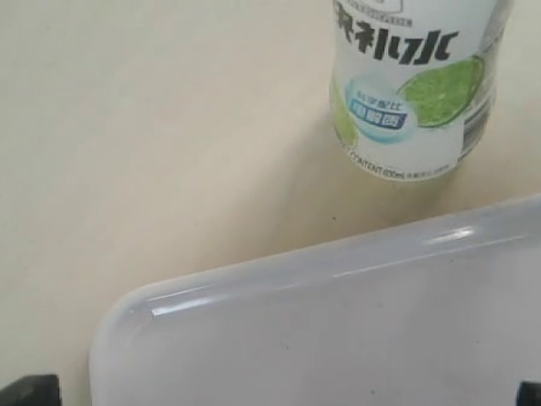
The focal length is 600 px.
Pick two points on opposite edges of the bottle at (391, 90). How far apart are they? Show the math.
Real span ≈ 5.9 cm
Edge pixels: (330, 90), (494, 90)
Span in pixels = 494 - 330 = 164 px
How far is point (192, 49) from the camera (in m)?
0.319
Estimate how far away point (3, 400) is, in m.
0.102
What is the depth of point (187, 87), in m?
0.312
